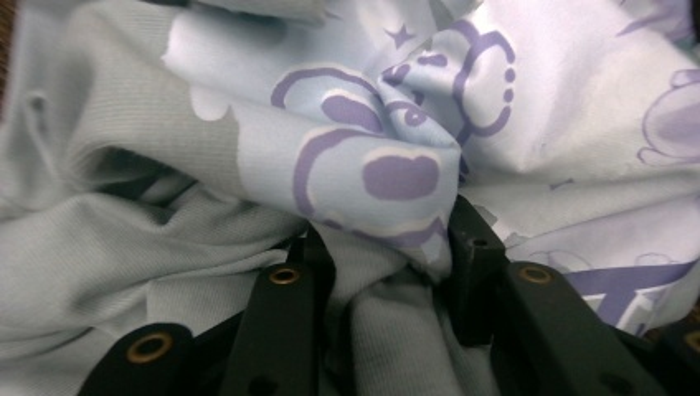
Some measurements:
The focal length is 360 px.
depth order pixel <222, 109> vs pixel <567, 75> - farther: pixel <567, 75>
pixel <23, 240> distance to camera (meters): 0.087
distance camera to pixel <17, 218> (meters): 0.092
